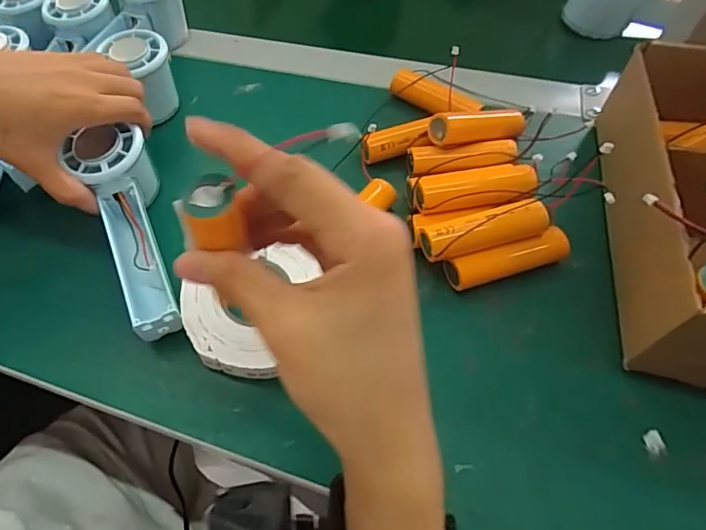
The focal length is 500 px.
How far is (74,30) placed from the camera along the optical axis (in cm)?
36.6

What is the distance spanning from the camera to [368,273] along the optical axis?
0.17 meters

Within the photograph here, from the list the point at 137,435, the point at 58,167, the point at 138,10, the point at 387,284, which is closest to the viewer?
the point at 387,284

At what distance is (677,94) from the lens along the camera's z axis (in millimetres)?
368

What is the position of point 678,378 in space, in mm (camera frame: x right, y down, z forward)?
(167, 56, 316)

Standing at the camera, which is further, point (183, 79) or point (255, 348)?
point (183, 79)

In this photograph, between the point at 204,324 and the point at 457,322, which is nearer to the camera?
the point at 204,324

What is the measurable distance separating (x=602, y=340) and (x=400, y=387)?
7.79 inches

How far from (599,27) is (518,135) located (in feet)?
0.57

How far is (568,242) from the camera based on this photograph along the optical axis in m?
0.34

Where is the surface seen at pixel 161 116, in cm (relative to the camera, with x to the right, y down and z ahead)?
(-15.8, -12.1, 38.1)

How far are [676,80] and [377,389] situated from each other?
0.32 m

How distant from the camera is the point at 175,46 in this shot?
1.414 ft

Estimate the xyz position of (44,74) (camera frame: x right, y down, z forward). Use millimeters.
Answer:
(-179, -110, 254)

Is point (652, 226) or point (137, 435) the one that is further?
point (137, 435)

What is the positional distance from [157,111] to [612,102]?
0.33 m

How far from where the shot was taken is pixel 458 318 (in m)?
0.33

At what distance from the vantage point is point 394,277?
17.1 centimetres

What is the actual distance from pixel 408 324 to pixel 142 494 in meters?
0.34

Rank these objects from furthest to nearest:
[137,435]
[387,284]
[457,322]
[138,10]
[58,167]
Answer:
[137,435] > [138,10] > [457,322] > [58,167] > [387,284]

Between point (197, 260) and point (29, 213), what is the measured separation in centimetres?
24.9

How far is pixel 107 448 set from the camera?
42.5cm

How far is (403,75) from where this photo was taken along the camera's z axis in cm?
40.0
